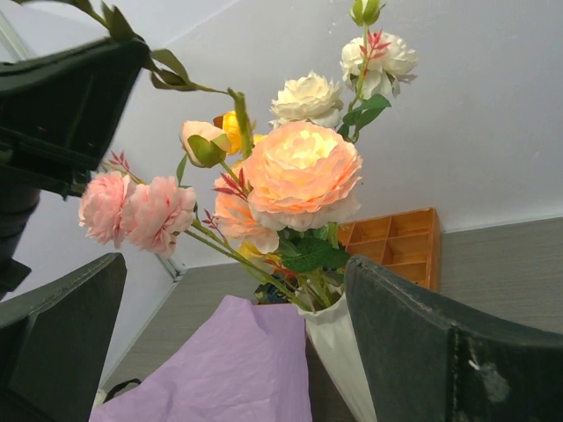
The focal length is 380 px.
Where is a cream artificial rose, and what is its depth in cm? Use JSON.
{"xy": [307, 103], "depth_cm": 33.4}
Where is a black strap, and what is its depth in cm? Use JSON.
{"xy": [120, 386], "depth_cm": 83.2}
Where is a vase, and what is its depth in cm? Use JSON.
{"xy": [330, 331], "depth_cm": 42.7}
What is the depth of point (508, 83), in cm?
61.3
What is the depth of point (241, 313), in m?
0.879
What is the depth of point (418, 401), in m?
0.090
